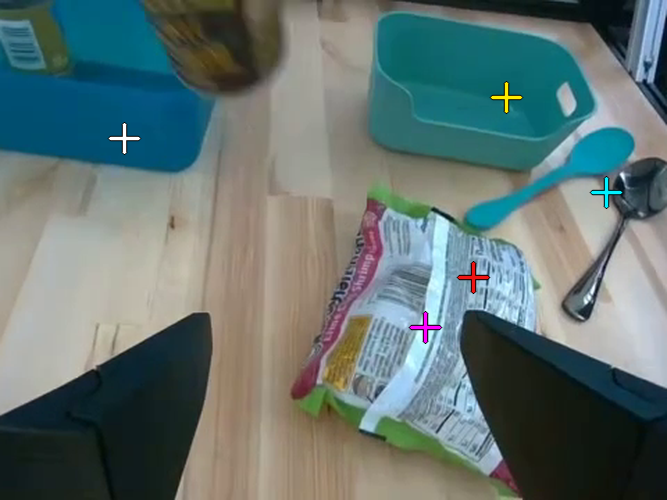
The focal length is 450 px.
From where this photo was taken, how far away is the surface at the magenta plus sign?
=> 20.9 cm
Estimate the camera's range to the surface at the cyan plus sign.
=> 36.0 cm
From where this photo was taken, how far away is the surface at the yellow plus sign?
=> 39.3 cm
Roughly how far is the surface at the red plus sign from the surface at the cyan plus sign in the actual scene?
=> 19.2 cm
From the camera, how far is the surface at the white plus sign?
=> 26.8 cm
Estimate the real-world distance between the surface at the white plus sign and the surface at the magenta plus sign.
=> 20.8 cm
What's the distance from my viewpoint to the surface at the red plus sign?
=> 23.9 cm
